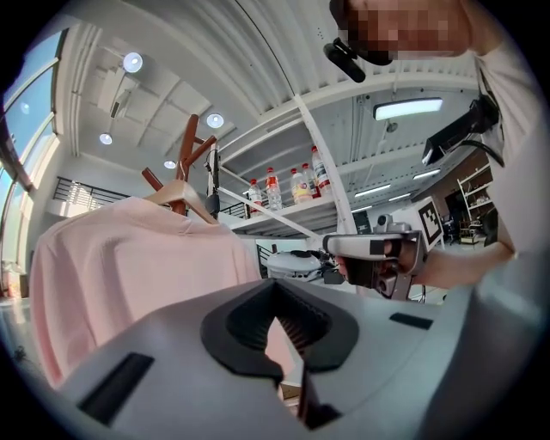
> For this image, determine the depth of the point at 304,291.
3.2in
> Looking at this photo, is the point at 267,291 farther from the camera than the point at 348,299? Write 1 for yes and 0 for no.
1
> Range to the point at 220,316?
2.1in
> Who is nearer to the camera, the point at 287,289 or the point at 349,296?
The point at 349,296
> The point at 370,302 — depth?
2.3in
